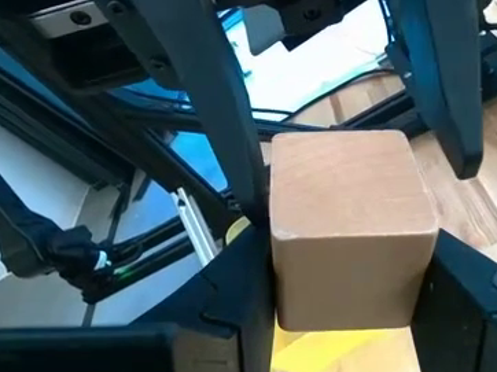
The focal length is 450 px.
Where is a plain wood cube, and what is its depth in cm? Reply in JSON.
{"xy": [349, 225], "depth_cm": 8.0}
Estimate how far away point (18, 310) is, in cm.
275.7
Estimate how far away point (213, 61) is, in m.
0.11
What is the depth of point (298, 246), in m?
0.08
